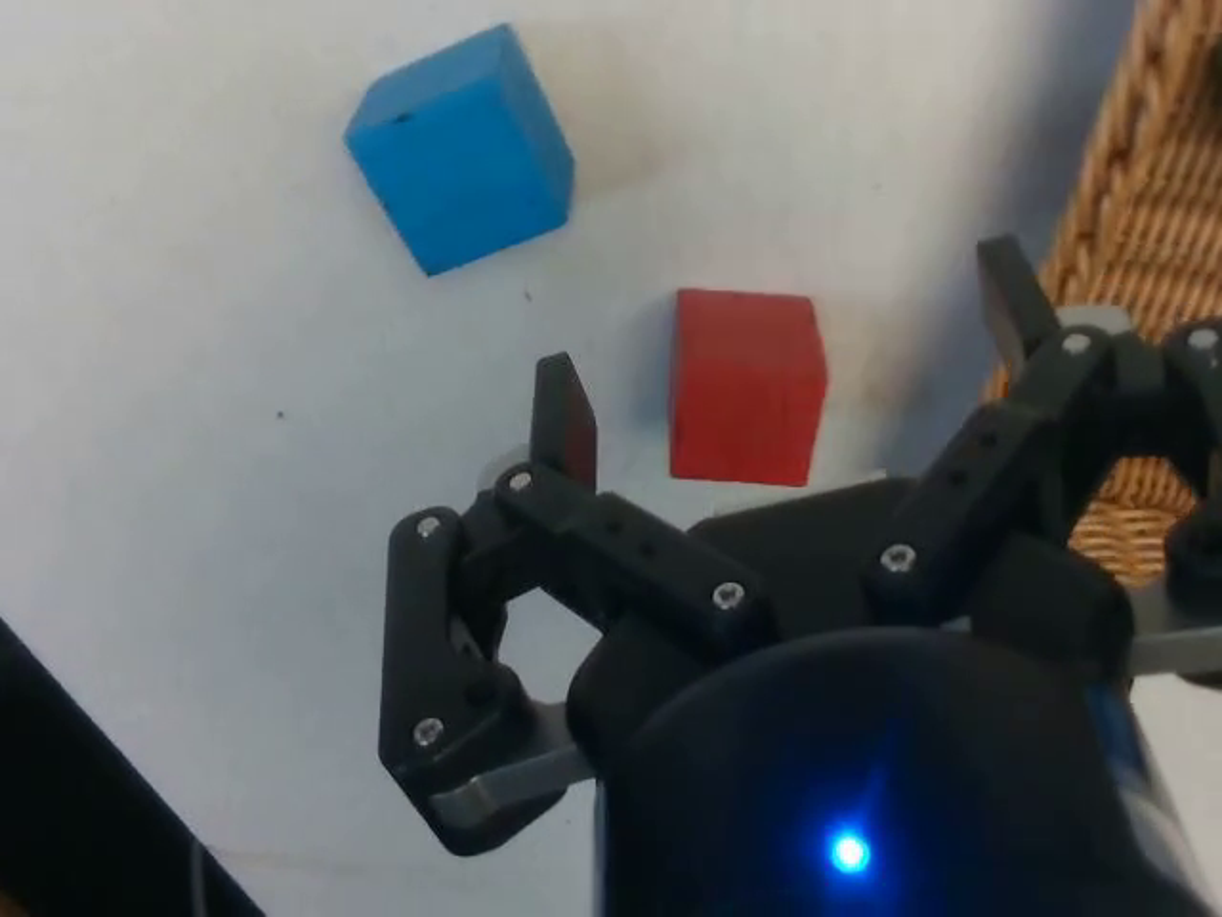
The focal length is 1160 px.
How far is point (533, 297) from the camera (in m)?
0.420
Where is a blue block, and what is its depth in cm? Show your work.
Location: (461, 148)
Edge pixels: (419, 59), (502, 248)
Size in the image = √((502 - 419)² + (248 - 59)²) = 206 px
True size ≈ 6.5 cm
Distance from the camera = focal length · true size / size in the image = 1160 · 6.5 / 206 = 36.6 cm
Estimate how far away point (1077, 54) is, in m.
0.362
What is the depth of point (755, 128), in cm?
37.9
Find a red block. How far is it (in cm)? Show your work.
Location: (749, 383)
Edge pixels: (742, 483), (754, 292)
Size in the image = √((754 - 742)² + (483 - 292)²) = 191 px
True size ≈ 6.8 cm
Distance from the camera = focal length · true size / size in the image = 1160 · 6.8 / 191 = 41.3 cm
